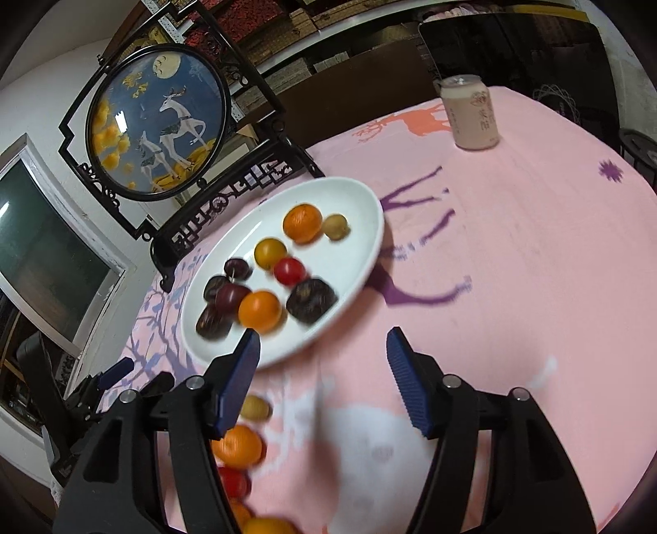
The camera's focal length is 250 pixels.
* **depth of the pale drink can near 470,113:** 0.215 m
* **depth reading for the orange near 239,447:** 0.138 m
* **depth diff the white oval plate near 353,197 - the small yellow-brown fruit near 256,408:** 0.099 m
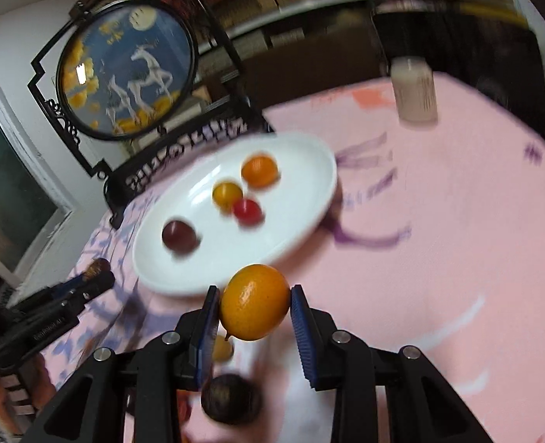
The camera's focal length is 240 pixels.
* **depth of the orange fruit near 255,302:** 0.108 m
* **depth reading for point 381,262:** 0.169 m
